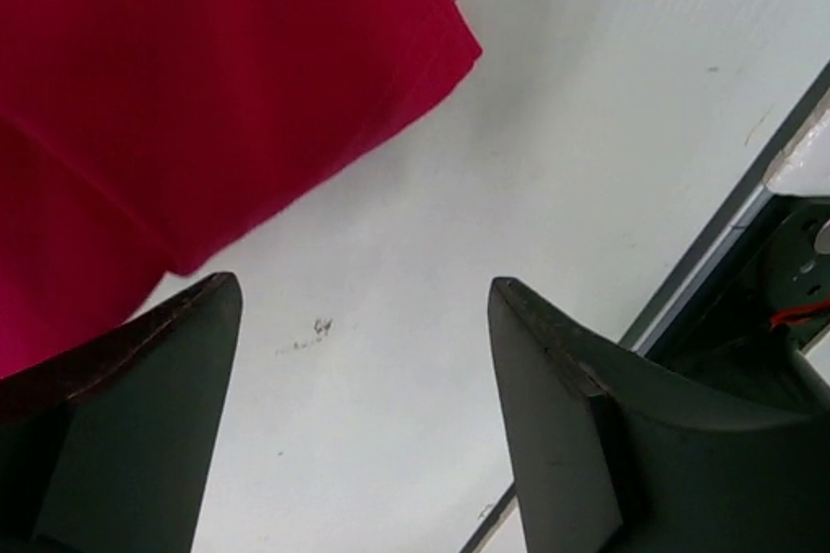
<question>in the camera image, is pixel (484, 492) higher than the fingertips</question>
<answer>No.</answer>
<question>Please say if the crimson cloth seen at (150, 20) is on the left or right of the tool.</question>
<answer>Left.</answer>
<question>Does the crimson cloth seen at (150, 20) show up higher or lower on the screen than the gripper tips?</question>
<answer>Higher.</answer>
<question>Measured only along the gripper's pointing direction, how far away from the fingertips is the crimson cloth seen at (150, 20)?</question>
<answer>1.1in.</answer>
